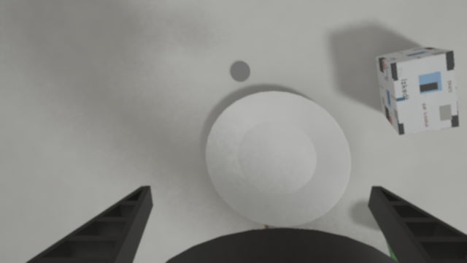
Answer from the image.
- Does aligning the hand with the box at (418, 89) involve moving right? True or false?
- true
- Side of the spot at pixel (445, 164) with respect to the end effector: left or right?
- right
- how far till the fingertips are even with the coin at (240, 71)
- 23.9cm
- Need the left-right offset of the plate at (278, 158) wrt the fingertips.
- 3.9cm to the right
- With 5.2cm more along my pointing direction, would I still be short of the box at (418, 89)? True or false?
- true
